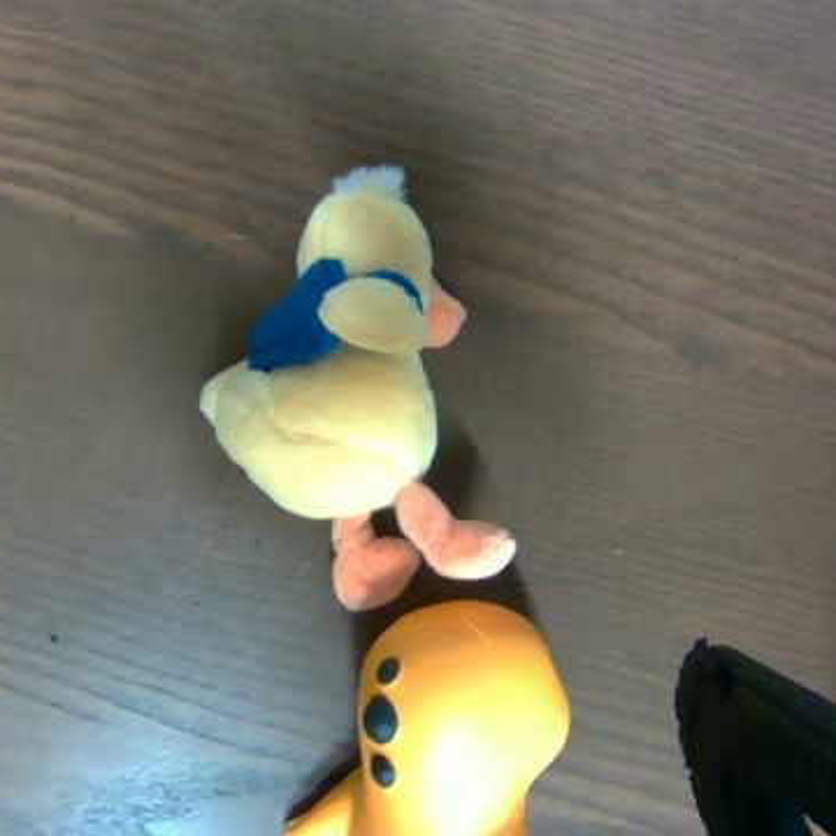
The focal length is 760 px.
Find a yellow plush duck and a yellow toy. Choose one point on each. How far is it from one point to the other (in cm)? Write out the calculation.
Yellow plush duck: pixel (319, 409), depth ≈ 22.8 cm
Yellow toy: pixel (463, 700), depth ≈ 21.9 cm
Offset in the image plane ≈ 9.4 cm
Depth offset = 22.8 − 21.9 = 0.9 cm
Total distance = √(offset in the image plane² + depth offset²) = √(9.4² + 0.9²) = 9.4 cm
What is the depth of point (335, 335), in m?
0.232
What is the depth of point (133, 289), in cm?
29.6
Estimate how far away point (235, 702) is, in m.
0.273
